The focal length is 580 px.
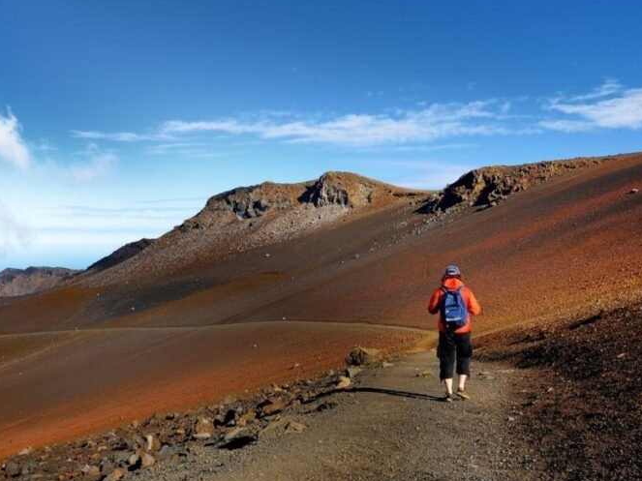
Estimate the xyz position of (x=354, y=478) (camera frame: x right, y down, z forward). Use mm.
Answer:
(305, 2240, 5561)

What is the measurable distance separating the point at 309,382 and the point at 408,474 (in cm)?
689

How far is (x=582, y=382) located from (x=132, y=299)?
44.8m

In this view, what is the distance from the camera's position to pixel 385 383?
31.4 ft

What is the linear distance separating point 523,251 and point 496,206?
14438mm

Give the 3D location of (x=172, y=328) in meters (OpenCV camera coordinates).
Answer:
(-7.87, 4.68, 30.24)

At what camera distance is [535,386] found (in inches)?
337

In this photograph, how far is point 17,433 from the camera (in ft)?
50.6

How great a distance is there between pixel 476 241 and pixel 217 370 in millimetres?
17551

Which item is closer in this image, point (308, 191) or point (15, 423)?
point (15, 423)

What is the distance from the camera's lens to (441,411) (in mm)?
7510

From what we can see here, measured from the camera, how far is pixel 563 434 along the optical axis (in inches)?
245

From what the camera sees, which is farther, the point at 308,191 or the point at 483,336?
the point at 308,191

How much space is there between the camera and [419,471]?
217 inches

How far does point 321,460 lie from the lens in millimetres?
6097

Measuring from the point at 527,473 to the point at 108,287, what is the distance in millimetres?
55202

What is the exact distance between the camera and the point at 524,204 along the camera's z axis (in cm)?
3625

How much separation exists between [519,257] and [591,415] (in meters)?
19.0

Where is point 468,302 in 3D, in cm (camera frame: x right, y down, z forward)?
(200, 85, 827)

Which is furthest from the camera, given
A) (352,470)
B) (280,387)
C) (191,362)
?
(191,362)

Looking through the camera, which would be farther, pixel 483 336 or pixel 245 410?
pixel 483 336

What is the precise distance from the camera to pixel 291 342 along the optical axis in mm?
19965

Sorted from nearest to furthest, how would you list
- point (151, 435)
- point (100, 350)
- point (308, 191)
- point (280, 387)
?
point (151, 435) → point (280, 387) → point (100, 350) → point (308, 191)
